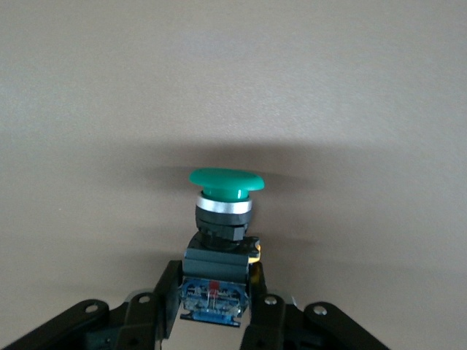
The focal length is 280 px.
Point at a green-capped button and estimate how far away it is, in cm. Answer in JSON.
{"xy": [224, 185], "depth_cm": 14.2}
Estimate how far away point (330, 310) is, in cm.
10.7
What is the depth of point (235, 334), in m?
0.19
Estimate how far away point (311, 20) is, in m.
0.16
